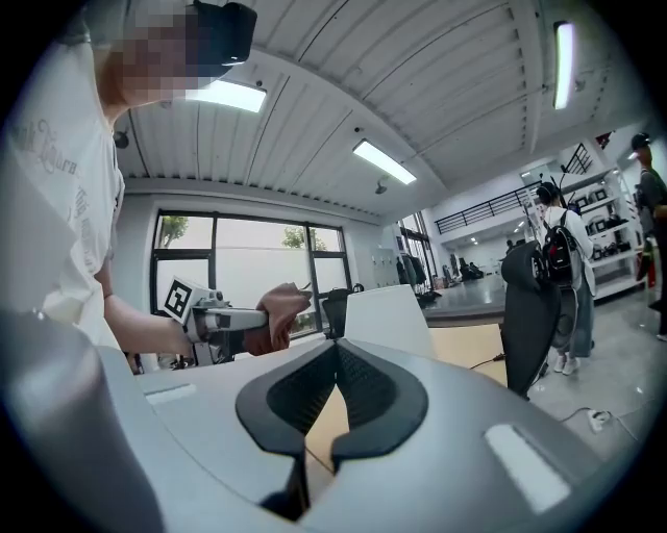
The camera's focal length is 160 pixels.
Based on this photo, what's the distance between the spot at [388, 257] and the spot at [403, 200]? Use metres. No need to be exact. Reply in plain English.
It comes to 1.4 metres.
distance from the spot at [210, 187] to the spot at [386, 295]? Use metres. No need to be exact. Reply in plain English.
Looks like 2.7 metres.
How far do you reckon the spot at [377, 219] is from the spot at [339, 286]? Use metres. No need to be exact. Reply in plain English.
The distance is about 2.1 metres.
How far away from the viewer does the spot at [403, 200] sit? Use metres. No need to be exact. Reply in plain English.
About 3.4 metres.
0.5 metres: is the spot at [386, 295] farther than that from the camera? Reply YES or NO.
NO
